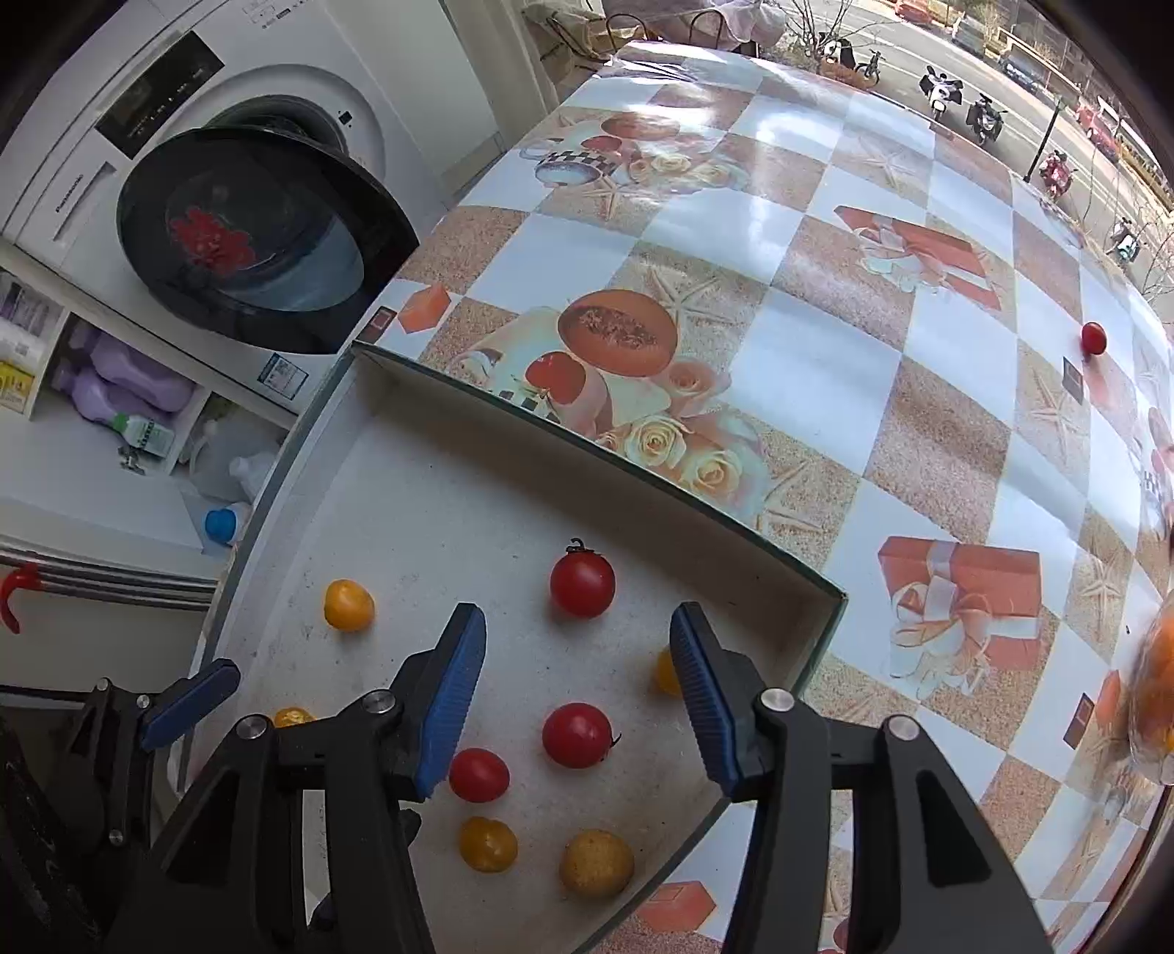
**Along the viewing direction, how far away is the yellow-orange tomato located at x=348, y=607?**
Judging by eye, the yellow-orange tomato located at x=348, y=607 is 15.8 centimeters from the camera.

**How wide must the gripper open to fit around the small red tomato located at x=580, y=577?**
A gripper closing on the small red tomato located at x=580, y=577 needs an opening of about 2.2 centimeters.

**How far off is the front-loading washing machine located at x=295, y=190 from the small red tomato located at x=580, y=577?**
As the crow flies, the small red tomato located at x=580, y=577 to the front-loading washing machine located at x=295, y=190 is 47.4 centimeters.

**Depth-wise, the front-loading washing machine or the small red tomato located at x=580, y=577: which comes first?**
Of the front-loading washing machine and the small red tomato located at x=580, y=577, the lower depth value goes to the small red tomato.

